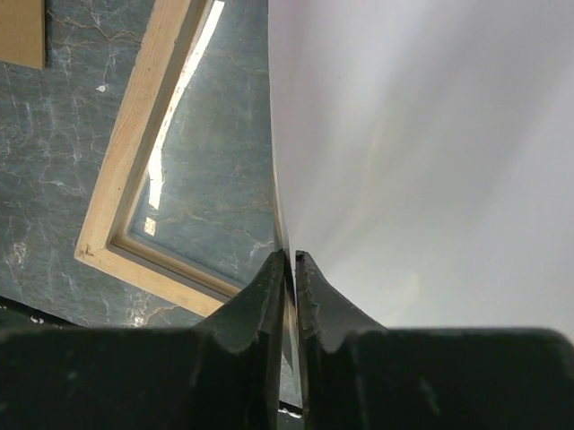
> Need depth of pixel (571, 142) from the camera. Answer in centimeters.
20.7
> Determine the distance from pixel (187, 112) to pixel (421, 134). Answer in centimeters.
12.8
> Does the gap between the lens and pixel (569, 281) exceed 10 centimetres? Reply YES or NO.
YES
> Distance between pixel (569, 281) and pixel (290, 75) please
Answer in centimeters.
20.9
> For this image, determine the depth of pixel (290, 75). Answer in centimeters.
19.4
